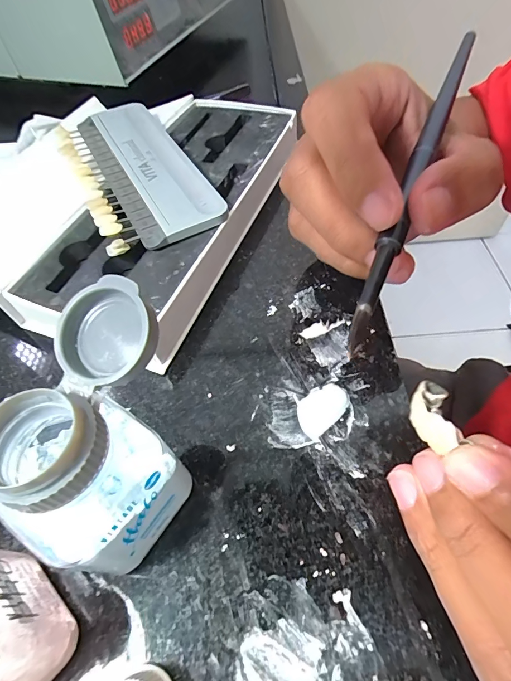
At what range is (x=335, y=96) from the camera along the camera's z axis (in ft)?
0.373

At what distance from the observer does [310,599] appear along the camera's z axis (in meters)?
0.121

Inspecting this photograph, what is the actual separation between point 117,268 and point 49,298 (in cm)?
3.7

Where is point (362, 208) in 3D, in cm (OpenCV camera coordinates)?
(3.4, -4.3, 11.8)

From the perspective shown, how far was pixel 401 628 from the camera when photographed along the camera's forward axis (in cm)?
11.5

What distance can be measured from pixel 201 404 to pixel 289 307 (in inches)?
2.70

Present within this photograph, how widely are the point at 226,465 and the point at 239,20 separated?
0.636 meters

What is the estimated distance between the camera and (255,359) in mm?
176

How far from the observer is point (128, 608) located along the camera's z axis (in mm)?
123

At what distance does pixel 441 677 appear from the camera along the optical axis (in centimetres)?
10.8

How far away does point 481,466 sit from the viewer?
92 mm

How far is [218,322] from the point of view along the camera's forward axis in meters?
0.190

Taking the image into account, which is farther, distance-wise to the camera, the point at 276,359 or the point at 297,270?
the point at 297,270

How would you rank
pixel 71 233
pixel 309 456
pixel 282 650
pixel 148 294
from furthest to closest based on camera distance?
pixel 71 233 > pixel 148 294 > pixel 309 456 > pixel 282 650

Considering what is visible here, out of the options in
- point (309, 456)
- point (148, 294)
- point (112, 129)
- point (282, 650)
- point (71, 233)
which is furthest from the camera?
point (112, 129)

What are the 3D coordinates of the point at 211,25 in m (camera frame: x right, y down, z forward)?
(-0.056, -0.399, 0.465)

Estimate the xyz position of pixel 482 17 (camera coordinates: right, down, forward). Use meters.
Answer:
(0.468, -0.667, 0.756)

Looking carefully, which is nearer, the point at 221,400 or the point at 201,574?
the point at 201,574

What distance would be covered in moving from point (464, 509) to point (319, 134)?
4.63 inches

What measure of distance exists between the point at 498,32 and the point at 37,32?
2.876 ft

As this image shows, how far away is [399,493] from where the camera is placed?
11.6cm

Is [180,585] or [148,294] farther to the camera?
[148,294]

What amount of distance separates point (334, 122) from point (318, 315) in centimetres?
9.2
